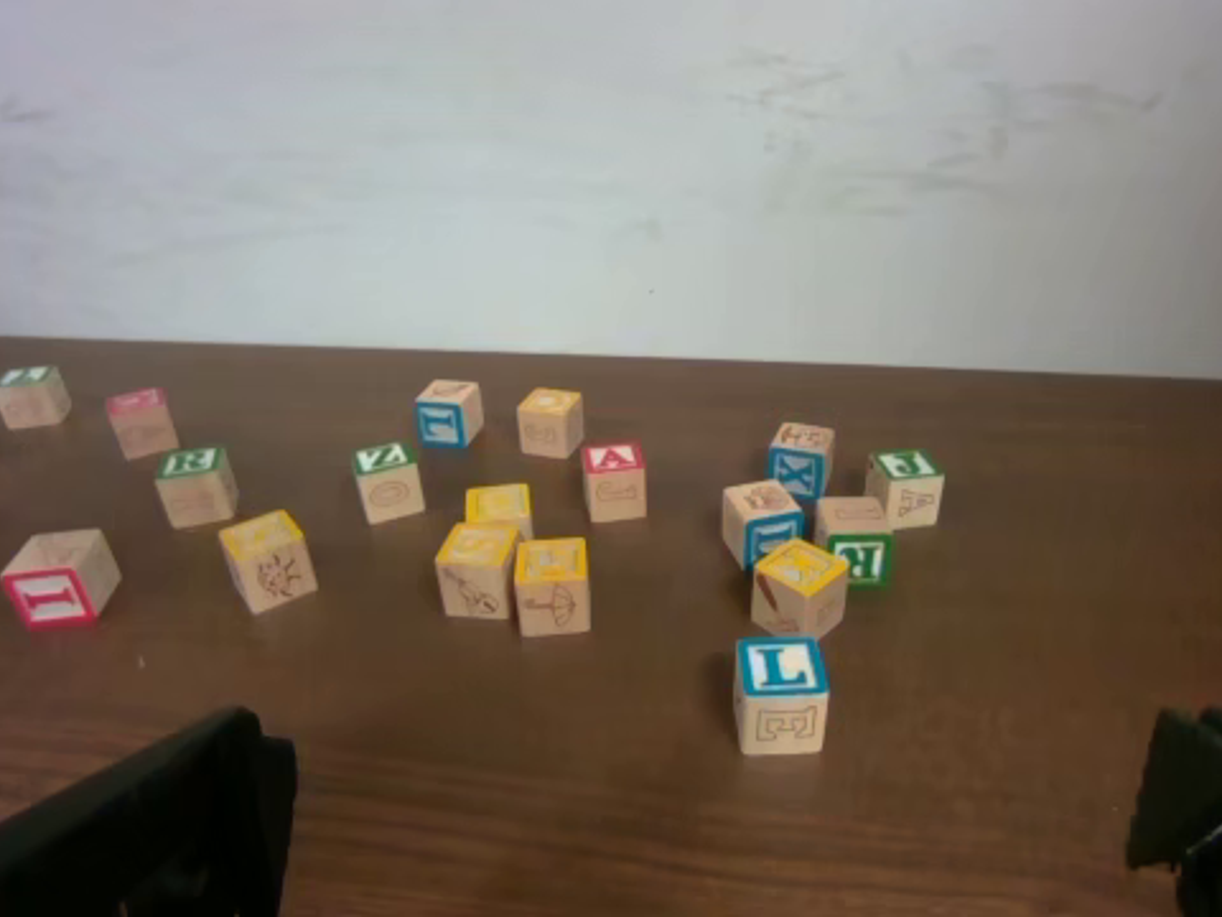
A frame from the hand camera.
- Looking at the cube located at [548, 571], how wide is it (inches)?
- approximately 1.2 inches
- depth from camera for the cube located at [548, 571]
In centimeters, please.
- approximately 35.5 centimeters
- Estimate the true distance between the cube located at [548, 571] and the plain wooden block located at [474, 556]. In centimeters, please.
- approximately 3.6 centimeters
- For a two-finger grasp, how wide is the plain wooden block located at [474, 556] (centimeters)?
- approximately 3.3 centimeters
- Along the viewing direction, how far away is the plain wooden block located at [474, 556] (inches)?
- approximately 14.4 inches
